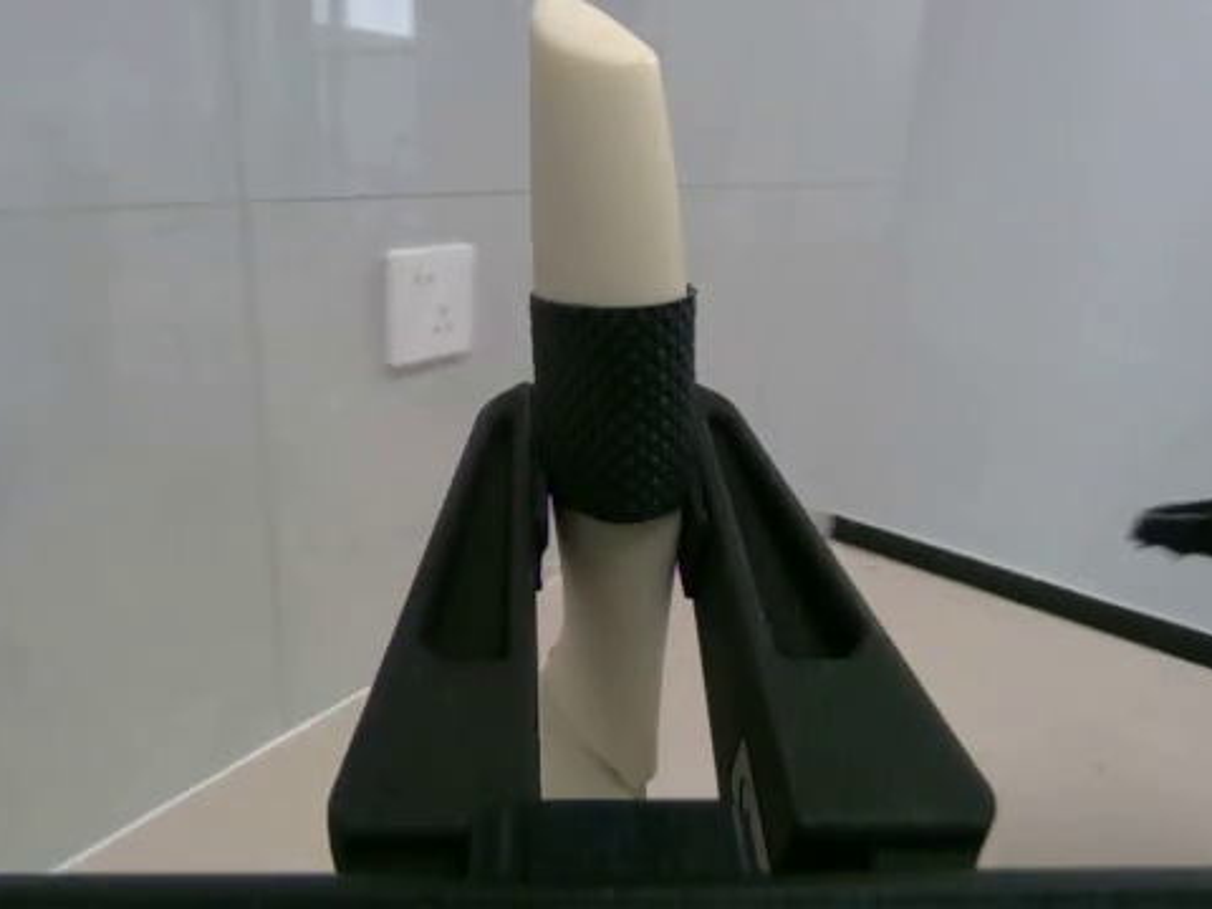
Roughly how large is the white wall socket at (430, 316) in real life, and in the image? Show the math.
True size ≈ 8.4 cm
Edge pixels: (430, 246), (430, 362)
Apparent size = 362 − 246 = 116 px
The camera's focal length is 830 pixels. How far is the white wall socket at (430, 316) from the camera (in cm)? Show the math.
Depth = focal length × true size ÷ apparent size = 830 × 8.4 ÷ 116 = 60.1 cm
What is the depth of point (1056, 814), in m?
0.589
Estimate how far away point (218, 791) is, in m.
0.572
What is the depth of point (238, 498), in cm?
53.7
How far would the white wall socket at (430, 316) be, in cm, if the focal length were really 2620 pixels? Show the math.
Depth = focal length × true size ÷ apparent size = 2620 × 8.4 ÷ 116 = 189.7 cm
